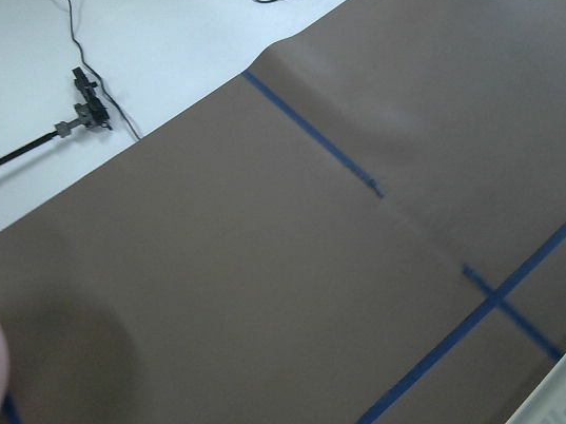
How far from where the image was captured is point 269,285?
479 mm

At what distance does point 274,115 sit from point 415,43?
20.5 cm

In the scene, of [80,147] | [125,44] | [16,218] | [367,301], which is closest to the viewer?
[367,301]

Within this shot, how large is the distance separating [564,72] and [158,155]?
1.586ft

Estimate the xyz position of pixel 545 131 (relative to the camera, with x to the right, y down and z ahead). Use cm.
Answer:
(28.6, -8.8, 53.5)

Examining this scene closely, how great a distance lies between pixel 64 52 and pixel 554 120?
634 mm

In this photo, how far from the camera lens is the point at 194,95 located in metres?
0.614

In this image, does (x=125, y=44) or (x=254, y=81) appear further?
(x=125, y=44)

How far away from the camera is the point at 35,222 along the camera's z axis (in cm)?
54.1

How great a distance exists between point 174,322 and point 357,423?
0.190 m

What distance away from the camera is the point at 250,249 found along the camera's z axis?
0.499m

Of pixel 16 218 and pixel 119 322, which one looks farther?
pixel 16 218

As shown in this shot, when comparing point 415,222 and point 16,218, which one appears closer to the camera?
point 415,222

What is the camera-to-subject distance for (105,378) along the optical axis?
45.0cm

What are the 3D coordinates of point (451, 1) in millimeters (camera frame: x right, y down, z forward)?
(223, -278, 647)

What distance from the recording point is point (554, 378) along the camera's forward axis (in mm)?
410

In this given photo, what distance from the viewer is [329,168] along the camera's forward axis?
538 mm

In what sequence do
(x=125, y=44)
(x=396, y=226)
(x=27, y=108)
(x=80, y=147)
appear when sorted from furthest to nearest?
(x=125, y=44)
(x=27, y=108)
(x=80, y=147)
(x=396, y=226)

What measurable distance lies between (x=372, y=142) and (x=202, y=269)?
23.3 centimetres

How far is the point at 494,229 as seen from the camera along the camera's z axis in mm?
485

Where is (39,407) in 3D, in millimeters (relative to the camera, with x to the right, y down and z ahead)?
(-221, 178, 444)

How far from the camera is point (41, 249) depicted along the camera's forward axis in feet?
1.715

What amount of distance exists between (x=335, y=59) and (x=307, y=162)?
160mm
